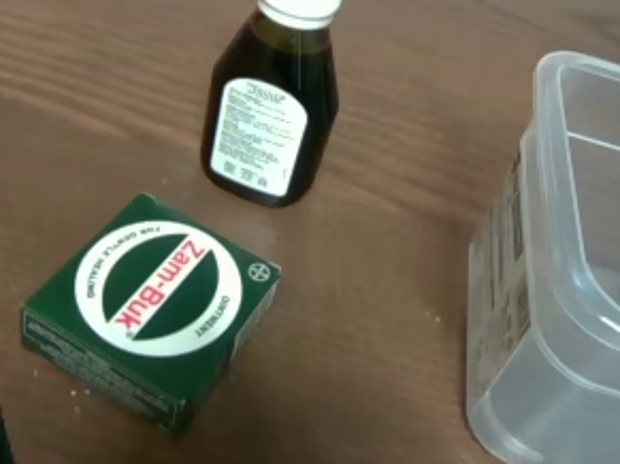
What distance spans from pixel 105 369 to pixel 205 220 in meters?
0.089

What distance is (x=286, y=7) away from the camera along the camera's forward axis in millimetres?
237

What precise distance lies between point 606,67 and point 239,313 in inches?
6.17

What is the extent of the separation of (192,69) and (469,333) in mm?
194

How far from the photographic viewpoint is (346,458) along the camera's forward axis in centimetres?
24.3

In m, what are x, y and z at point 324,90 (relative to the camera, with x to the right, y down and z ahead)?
(0.006, -0.055, 0.266)

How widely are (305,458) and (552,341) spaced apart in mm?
94

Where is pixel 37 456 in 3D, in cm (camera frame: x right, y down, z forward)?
(-8.5, 7.0, 22.2)

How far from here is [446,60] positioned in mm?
421

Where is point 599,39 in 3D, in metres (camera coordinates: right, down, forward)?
(0.209, -0.139, 0.485)

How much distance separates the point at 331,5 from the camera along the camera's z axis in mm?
241

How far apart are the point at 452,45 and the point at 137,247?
27.0 cm

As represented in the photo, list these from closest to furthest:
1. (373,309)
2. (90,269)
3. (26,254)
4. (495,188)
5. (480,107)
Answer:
1. (90,269)
2. (26,254)
3. (373,309)
4. (495,188)
5. (480,107)

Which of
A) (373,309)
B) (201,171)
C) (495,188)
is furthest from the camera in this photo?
(495,188)

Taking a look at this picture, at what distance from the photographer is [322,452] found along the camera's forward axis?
24.3 centimetres

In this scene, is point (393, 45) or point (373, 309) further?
point (393, 45)

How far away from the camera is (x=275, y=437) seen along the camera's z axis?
243 mm

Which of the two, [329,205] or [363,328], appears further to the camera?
[329,205]

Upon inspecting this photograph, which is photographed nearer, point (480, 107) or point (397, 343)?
point (397, 343)

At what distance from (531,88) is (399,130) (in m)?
0.112

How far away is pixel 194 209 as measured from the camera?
0.983ft

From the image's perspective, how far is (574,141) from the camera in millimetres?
261

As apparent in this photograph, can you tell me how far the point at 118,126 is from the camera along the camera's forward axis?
32.0 centimetres
